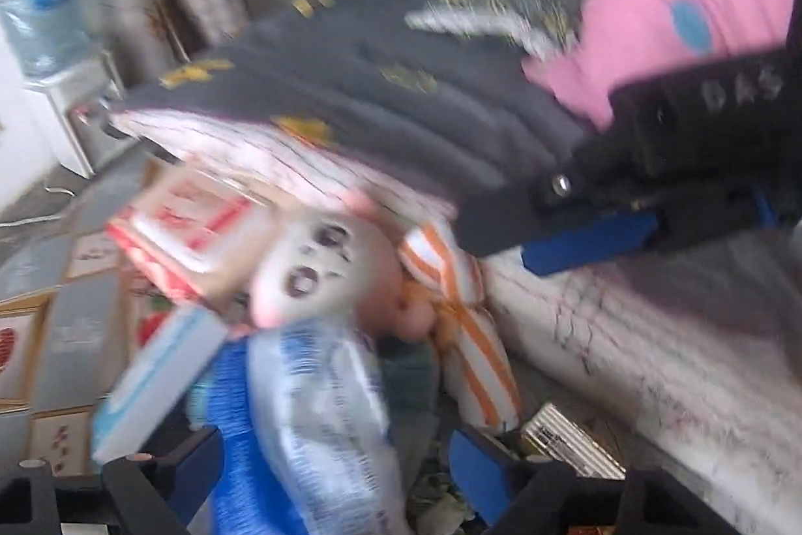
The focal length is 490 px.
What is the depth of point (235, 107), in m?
0.40
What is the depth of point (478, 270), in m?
0.26
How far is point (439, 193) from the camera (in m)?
0.31
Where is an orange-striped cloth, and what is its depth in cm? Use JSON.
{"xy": [479, 377], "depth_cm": 24.8}
